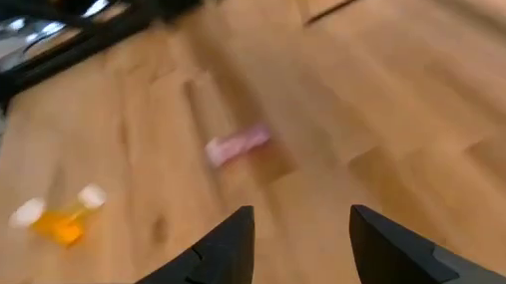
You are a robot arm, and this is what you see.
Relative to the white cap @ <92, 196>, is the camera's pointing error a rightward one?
yes
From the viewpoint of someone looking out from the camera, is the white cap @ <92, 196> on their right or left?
left
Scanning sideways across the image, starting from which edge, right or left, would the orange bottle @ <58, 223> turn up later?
right
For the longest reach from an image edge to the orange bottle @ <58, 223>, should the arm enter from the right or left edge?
right
